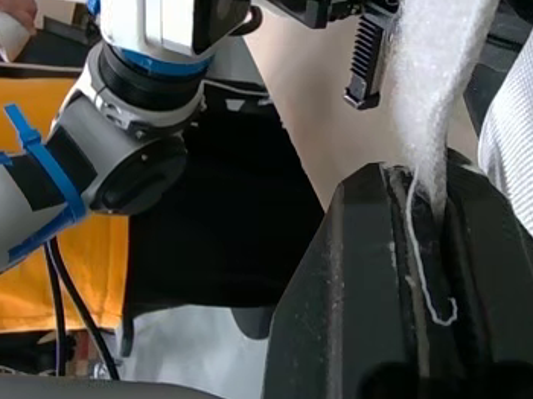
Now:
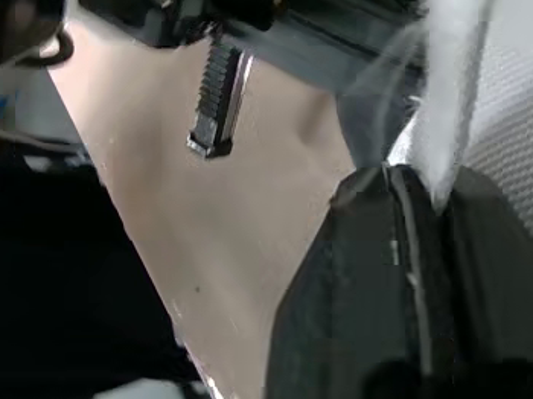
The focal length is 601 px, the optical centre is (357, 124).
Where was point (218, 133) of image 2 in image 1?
[367, 89]
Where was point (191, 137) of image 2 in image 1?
[346, 92]
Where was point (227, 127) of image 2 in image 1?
[375, 83]
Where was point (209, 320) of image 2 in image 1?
hidden
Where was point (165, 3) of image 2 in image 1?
out of view
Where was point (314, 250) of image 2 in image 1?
on the gripper
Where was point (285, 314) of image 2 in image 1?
on the gripper
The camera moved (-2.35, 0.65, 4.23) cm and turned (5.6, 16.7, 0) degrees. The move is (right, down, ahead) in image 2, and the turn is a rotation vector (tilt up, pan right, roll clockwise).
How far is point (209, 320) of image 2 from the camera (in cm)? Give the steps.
Same point in image 1: hidden, so can't triangulate
Estimated depth: about 23.5 cm
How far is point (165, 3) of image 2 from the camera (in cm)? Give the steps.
Same point in image 1: out of view, so can't triangulate
Estimated depth: about 14.4 cm
